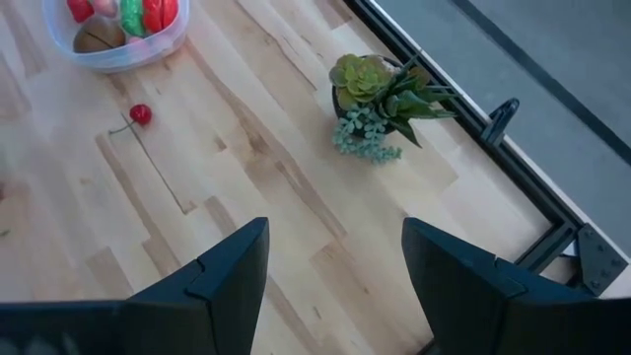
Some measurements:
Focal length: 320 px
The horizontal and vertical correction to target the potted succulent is 0.066 m to the right and 0.015 m up.
